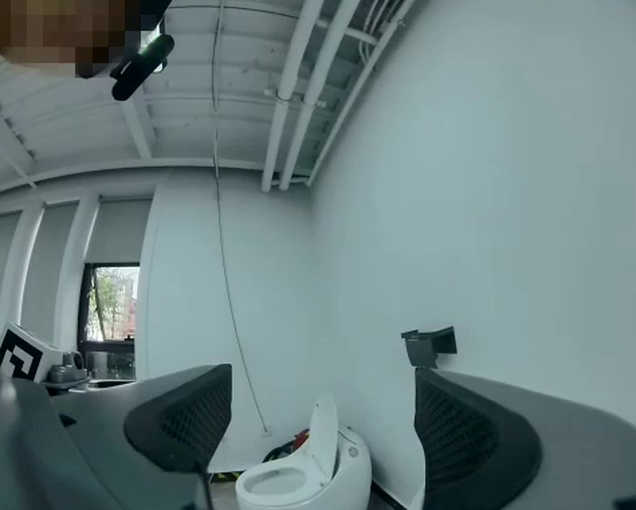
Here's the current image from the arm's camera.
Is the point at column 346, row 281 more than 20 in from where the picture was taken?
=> yes
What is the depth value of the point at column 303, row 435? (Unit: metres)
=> 1.070 m
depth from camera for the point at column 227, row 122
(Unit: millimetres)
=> 1522 mm
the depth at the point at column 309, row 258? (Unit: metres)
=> 1.819 m
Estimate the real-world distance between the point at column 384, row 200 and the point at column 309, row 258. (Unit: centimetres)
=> 96.7 cm
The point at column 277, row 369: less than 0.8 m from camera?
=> no
